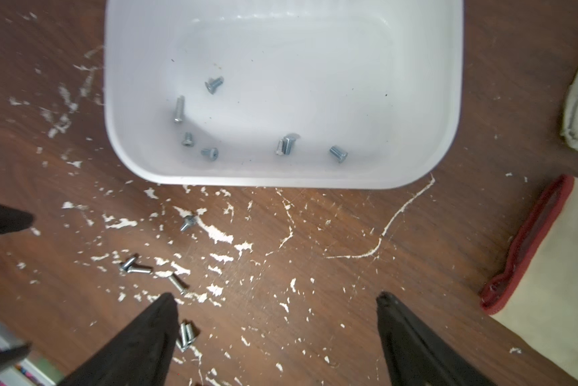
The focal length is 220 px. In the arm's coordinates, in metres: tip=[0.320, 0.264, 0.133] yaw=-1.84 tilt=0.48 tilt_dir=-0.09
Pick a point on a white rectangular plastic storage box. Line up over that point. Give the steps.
White rectangular plastic storage box: pixel (338, 62)
Where the gripper would land: (287, 236)
Offset right in the image ≈ 0.046 m
Offset up in the image ≈ 0.153 m
Image right, in the arm's axes = (cos(yaw), sin(yaw)) = (cos(-1.84), sin(-1.84)) = (-0.266, -0.964)
Image up, in the arm's axes = (-sin(yaw), cos(yaw)) = (0.964, -0.266)
Move = offset right × image right + offset up × image up = 0.046 × (-0.266, -0.964) + 0.153 × (0.964, -0.266) = (0.135, -0.085) m
New position = tip + move = (0.320, 0.264) + (0.135, -0.085) = (0.455, 0.179) m
Distance to move = √(0.135² + (-0.085)²) = 0.160 m
Lined up before the move (within 0.02 m)? 0.160 ≥ 0.02, so no
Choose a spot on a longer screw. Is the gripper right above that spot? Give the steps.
Longer screw: pixel (213, 83)
Where the gripper would land: (287, 236)
Offset right in the image ≈ -0.072 m
Offset up in the image ≈ 0.138 m
Image right, in the arm's axes = (cos(yaw), sin(yaw)) = (cos(-1.84), sin(-1.84)) = (-0.266, -0.964)
Image up, in the arm's axes = (-sin(yaw), cos(yaw)) = (0.964, -0.266)
Move = offset right × image right + offset up × image up = -0.072 × (-0.266, -0.964) + 0.138 × (0.964, -0.266) = (0.152, 0.033) m
New position = tip + move = (0.320, 0.264) + (0.152, 0.033) = (0.472, 0.297) m
Distance to move = √(0.152² + 0.033²) = 0.156 m
Lined up (within 0.02 m)? 0.156 ≥ 0.02, so no
